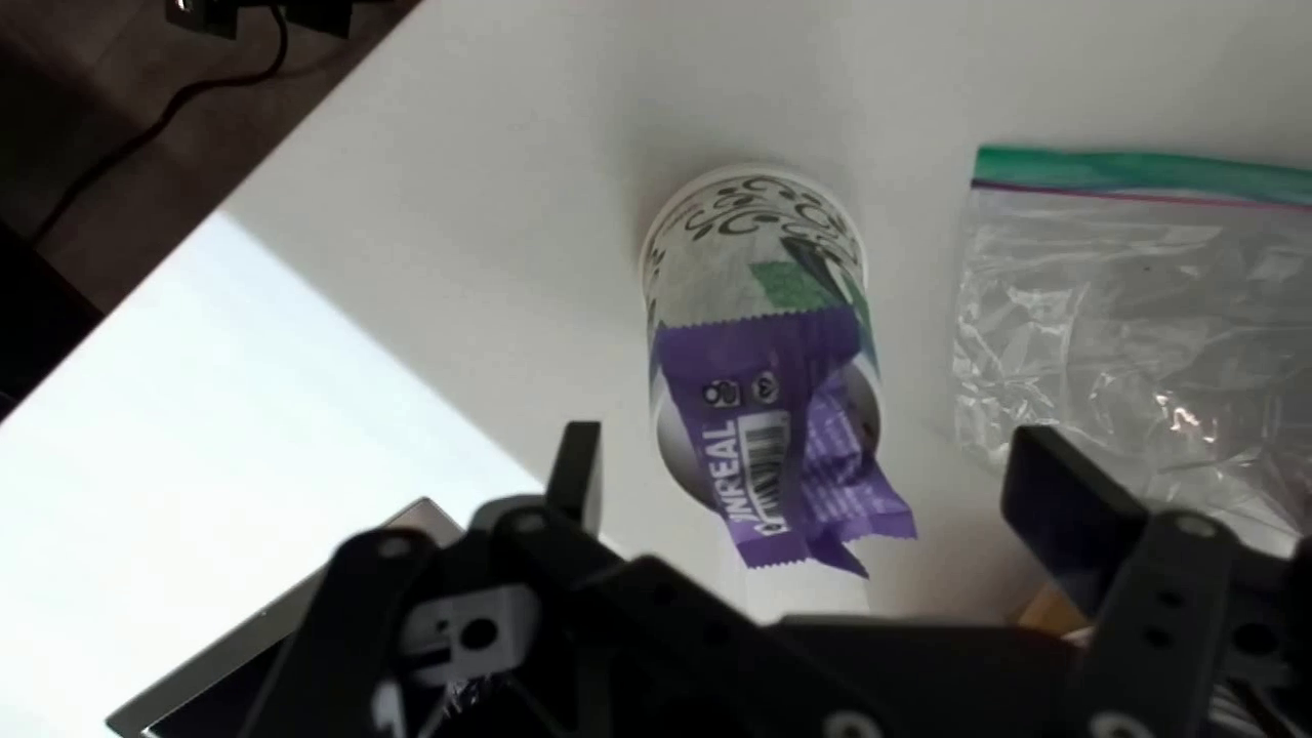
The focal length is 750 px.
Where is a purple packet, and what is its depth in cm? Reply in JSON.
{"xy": [773, 442], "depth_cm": 17.8}
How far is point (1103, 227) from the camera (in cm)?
27.9
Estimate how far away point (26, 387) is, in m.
1.222
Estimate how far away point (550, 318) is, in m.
0.321
